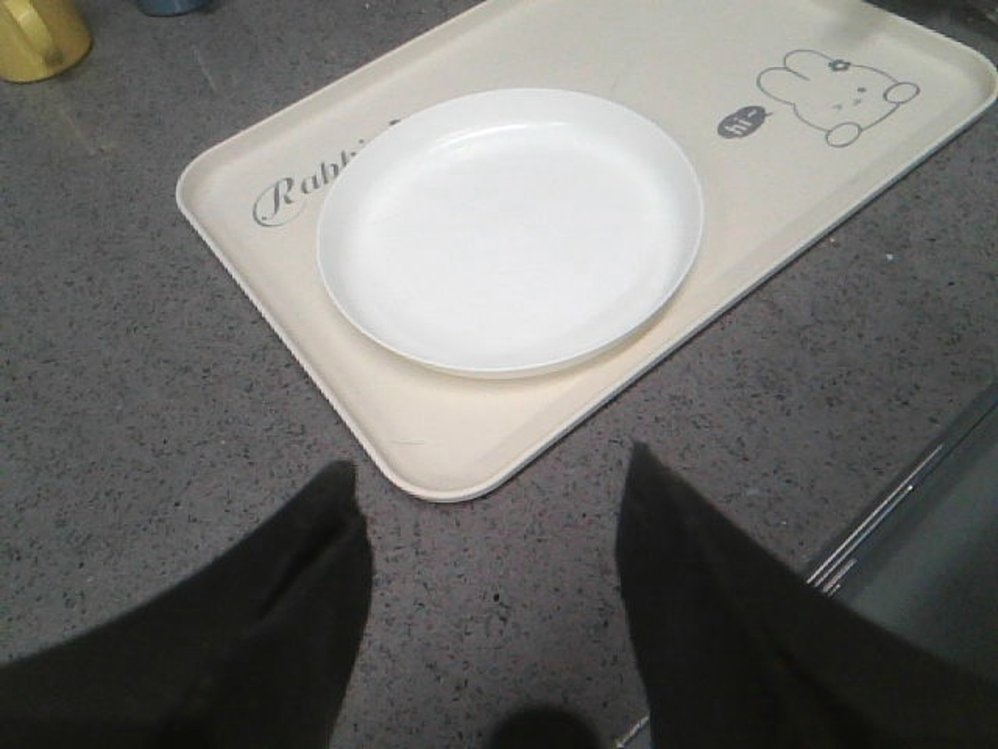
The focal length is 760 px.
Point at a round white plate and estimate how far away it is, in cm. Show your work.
Pixel: (507, 233)
Endpoints: (318, 233), (699, 233)
Size in pixels = 699 − 318 = 381 px
Actual size ≈ 18.0 cm
Distance = focal length × actual size / size in pixels = 760 × 18.0 / 381 = 35.9 cm
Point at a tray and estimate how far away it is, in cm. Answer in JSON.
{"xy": [799, 105], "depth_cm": 40.8}
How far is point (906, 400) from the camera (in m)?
0.30
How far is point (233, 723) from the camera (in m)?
0.07
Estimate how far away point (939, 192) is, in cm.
36.2
